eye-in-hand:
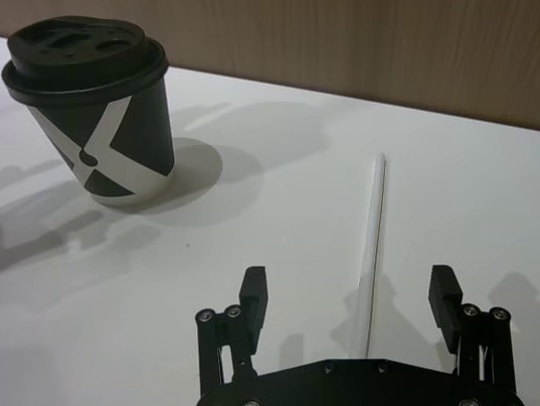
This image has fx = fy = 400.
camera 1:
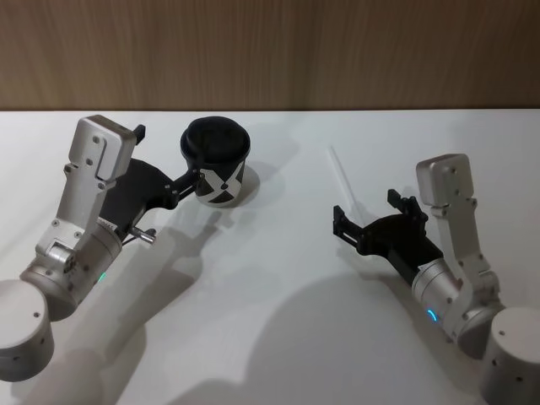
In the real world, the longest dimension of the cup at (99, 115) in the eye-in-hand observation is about 117 mm.
